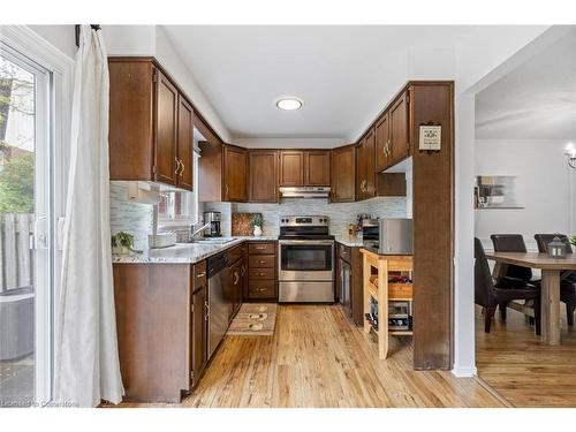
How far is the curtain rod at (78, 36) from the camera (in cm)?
197.7
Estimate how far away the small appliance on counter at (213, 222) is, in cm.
477.3
